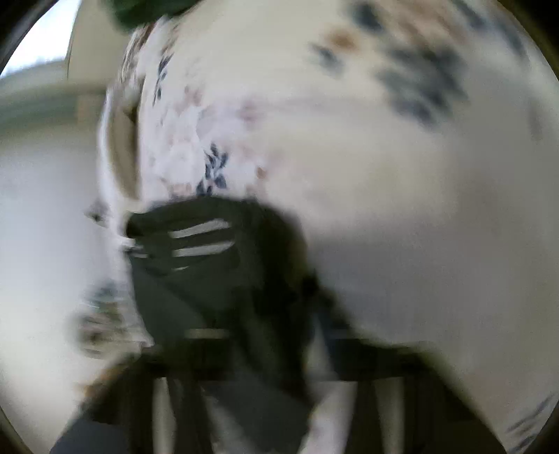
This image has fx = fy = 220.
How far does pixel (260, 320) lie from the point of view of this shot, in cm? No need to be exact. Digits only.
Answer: 12
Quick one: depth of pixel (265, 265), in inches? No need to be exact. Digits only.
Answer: 5
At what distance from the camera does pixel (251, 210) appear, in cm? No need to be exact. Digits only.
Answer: 13
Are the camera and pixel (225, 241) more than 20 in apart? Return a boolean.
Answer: False
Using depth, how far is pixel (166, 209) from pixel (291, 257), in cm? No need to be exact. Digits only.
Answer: 15
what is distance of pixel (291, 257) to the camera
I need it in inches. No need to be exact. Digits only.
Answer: 5
